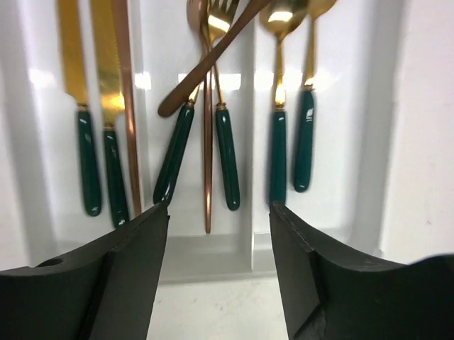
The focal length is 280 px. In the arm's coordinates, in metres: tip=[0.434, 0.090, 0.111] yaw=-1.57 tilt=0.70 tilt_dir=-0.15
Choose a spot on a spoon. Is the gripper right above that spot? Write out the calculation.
Spoon: pixel (282, 15)
Going straight down, the gripper lands at: (210, 178)
Error right in the picture ≈ 0.054 m
Error up in the picture ≈ 0.119 m
Picture right, in the arm's axes = (cos(yaw), sin(yaw)) = (cos(-1.57), sin(-1.57)) = (0.001, -1.000)
Picture up, in the arm's axes = (-sin(yaw), cos(yaw)) = (1.000, 0.001)
Move = error right × picture right + error up × picture up = 0.054 × (0.001, -1.000) + 0.119 × (1.000, 0.001) = (0.119, -0.054) m
Target = tip + move = (0.434, 0.090) + (0.119, -0.054) = (0.553, 0.036) m
Distance to move = √(0.119² + (-0.054)²) = 0.131 m
Lined up (within 0.02 m)? 0.131 ≥ 0.02, so no
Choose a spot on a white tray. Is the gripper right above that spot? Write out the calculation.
White tray: pixel (342, 205)
Going straight down, the gripper lands at: (210, 178)
Error right in the picture ≈ 0.118 m
Error up in the picture ≈ -0.031 m
Picture right, in the arm's axes = (cos(yaw), sin(yaw)) = (cos(-1.57), sin(-1.57)) = (0.001, -1.000)
Picture up, in the arm's axes = (-sin(yaw), cos(yaw)) = (1.000, 0.001)
Move = error right × picture right + error up × picture up = 0.118 × (0.001, -1.000) + (-0.031) × (1.000, 0.001) = (-0.031, -0.118) m
Target = tip + move = (0.434, 0.090) + (-0.031, -0.118) = (0.403, -0.028) m
Distance to move = √((-0.031)² + (-0.118)²) = 0.122 m
Lined up (within 0.02 m)? 0.122 ≥ 0.02, so no
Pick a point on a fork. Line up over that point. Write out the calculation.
Fork: pixel (221, 12)
Going straight down, the gripper lands at: (210, 178)
Error right in the picture ≈ 0.011 m
Error up in the picture ≈ 0.122 m
Picture right, in the arm's axes = (cos(yaw), sin(yaw)) = (cos(-1.57), sin(-1.57)) = (0.001, -1.000)
Picture up, in the arm's axes = (-sin(yaw), cos(yaw)) = (1.000, 0.001)
Move = error right × picture right + error up × picture up = 0.011 × (0.001, -1.000) + 0.122 × (1.000, 0.001) = (0.122, -0.011) m
Target = tip + move = (0.434, 0.090) + (0.122, -0.011) = (0.556, 0.079) m
Distance to move = √(0.122² + (-0.011)²) = 0.122 m
Lined up before moving (within 0.02 m)? 0.122 ≥ 0.02, so no
